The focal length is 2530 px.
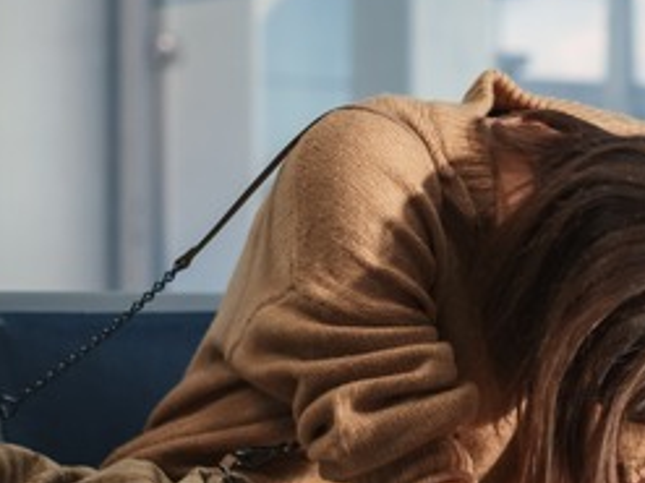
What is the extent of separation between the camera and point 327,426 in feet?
6.73

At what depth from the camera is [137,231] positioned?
667 centimetres

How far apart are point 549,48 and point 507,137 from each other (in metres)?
3.60

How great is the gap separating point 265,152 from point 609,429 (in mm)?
4544

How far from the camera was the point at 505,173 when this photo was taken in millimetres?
2206

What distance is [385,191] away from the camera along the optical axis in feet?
6.93

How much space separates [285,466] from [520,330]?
279 mm

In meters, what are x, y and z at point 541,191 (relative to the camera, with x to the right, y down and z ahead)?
(0.18, -0.04, 2.11)

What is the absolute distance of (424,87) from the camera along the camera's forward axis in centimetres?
609

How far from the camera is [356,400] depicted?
201cm

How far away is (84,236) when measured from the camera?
6653mm

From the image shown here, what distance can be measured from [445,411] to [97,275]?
474 centimetres

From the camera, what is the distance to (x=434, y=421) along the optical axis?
2.00m

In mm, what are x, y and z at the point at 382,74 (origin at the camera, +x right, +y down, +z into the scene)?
(147, -409, 6212)

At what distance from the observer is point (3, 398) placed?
2.64m

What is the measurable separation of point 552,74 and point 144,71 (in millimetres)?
1315

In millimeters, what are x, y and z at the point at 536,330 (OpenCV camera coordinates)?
(174, 73, 2059)
